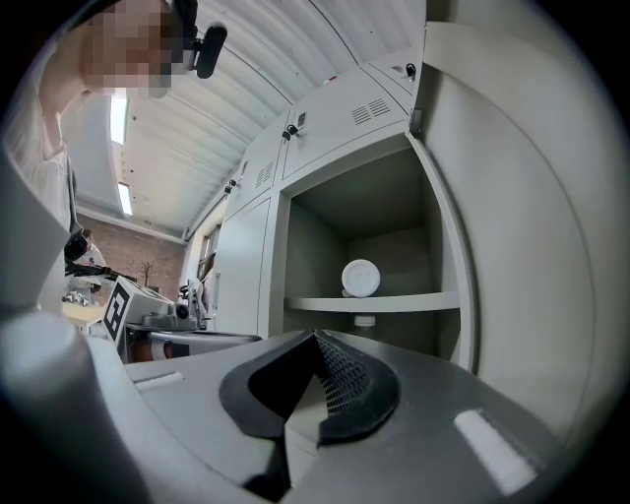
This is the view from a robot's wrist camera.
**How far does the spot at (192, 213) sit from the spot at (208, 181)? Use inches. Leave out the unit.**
49.8

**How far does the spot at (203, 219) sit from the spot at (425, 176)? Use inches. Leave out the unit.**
149.6

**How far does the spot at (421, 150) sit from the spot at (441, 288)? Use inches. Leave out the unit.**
10.9

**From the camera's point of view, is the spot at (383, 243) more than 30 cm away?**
yes

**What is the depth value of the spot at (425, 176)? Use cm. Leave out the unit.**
21.7

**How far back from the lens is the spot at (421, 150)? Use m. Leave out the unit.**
0.130

